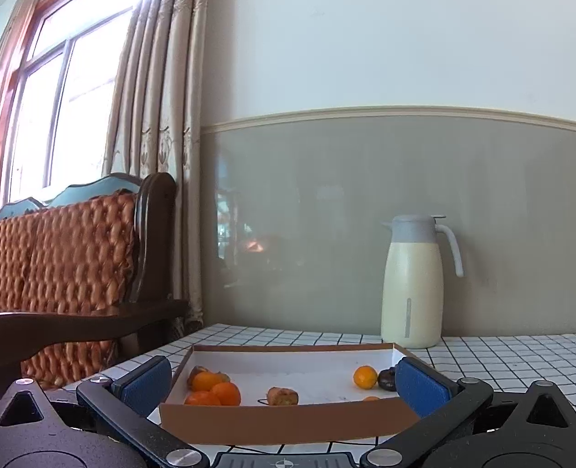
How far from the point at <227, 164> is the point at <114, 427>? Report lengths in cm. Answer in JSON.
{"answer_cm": 91.7}
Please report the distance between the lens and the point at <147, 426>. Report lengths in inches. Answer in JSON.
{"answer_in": 2.6}
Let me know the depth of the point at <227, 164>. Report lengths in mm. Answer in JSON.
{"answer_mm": 938}
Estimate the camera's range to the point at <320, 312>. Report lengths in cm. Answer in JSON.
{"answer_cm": 84.1}
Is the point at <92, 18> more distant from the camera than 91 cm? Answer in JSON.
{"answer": true}
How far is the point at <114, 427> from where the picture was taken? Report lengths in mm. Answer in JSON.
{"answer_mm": 63}
